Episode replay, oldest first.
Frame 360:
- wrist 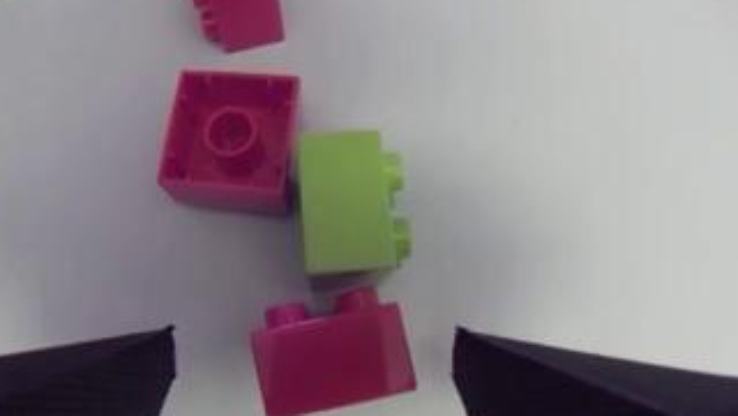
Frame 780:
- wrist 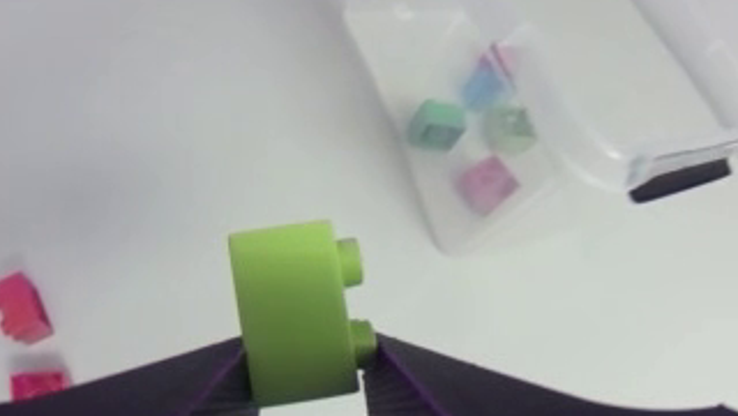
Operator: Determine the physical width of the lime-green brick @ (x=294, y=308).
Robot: Probably around 1.9 centimetres.
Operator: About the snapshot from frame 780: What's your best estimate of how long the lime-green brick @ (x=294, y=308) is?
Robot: It's about 3.3 centimetres long.
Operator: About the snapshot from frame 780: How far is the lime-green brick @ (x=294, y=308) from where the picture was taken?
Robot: 9.3 centimetres from the camera.
